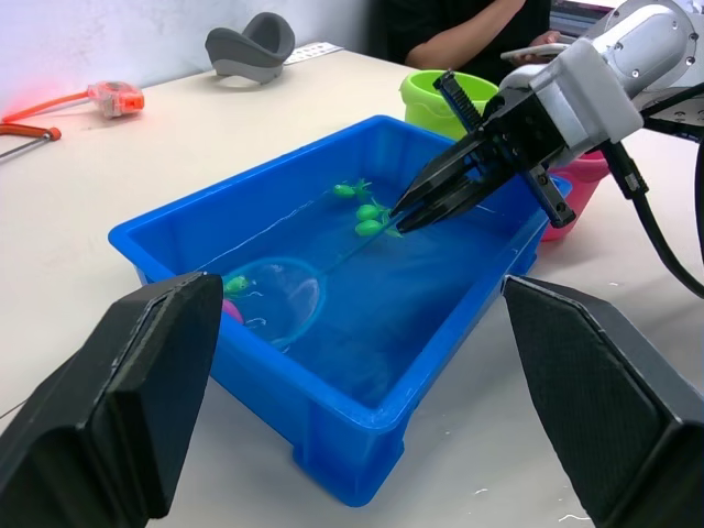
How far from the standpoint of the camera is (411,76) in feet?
1.537

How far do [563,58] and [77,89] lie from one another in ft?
2.148

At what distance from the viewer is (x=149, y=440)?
0.060 metres

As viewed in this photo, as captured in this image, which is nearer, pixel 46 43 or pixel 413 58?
pixel 46 43

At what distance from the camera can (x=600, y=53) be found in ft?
0.694

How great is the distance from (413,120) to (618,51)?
0.868 feet

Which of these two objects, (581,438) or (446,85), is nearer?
(581,438)

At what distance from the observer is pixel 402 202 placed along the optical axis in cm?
26.0

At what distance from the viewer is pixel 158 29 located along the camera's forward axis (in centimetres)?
66.2

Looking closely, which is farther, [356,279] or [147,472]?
[356,279]

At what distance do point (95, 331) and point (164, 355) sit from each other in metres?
0.011

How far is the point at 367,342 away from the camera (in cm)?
27.8

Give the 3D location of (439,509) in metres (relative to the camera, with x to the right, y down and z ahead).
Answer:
(0.047, 0.127, 0.219)

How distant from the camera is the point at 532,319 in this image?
3.40 inches

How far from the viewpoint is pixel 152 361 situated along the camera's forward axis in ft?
0.200

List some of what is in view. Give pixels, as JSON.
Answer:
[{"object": "tub", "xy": [329, 425]}]

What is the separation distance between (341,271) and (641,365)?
0.272 meters

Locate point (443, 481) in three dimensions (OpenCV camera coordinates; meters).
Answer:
(0.052, 0.118, 0.230)
